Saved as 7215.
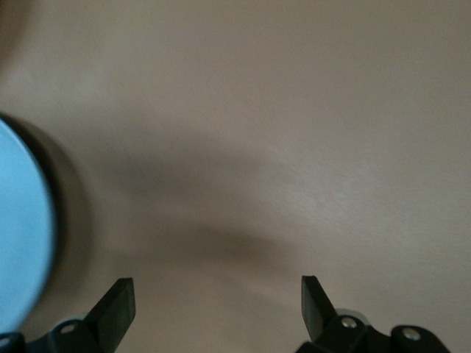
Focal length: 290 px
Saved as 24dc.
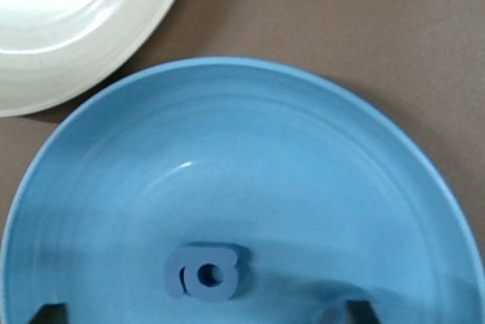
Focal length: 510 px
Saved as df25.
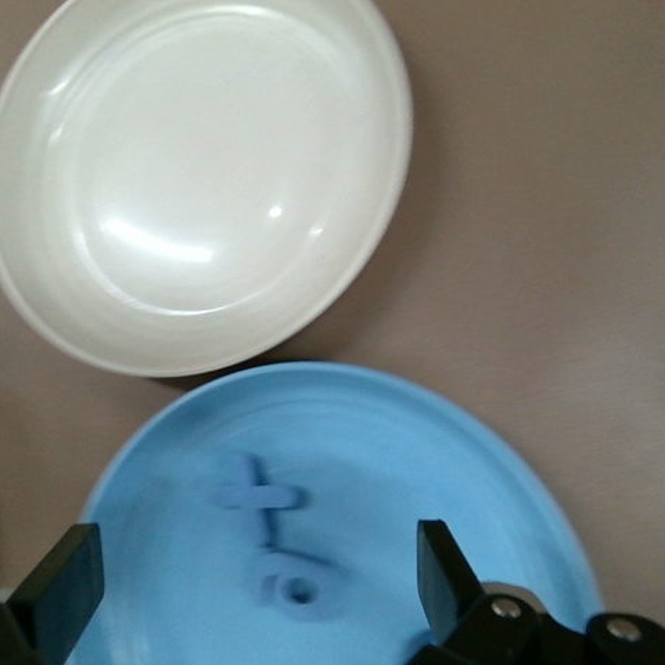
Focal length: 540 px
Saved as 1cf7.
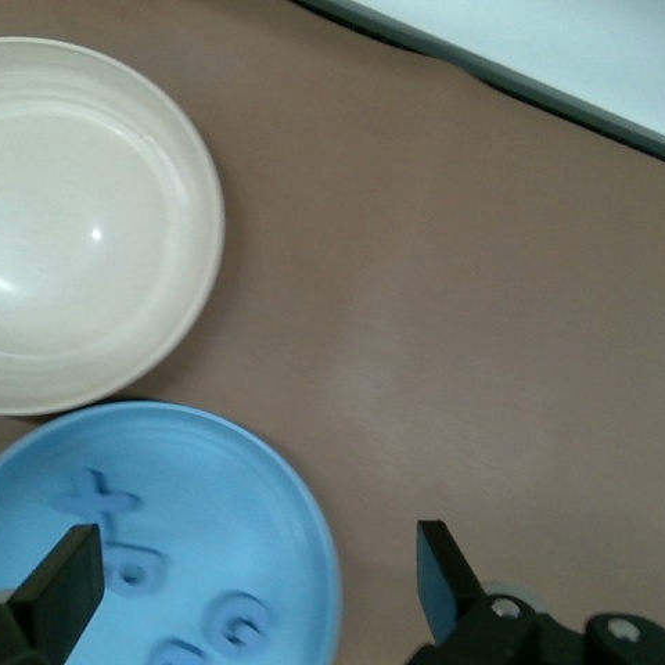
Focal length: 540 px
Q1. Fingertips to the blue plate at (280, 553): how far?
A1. 14 centimeters

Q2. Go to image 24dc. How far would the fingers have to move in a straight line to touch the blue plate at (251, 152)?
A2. 7 centimeters

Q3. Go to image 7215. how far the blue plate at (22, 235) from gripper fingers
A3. 17 centimeters

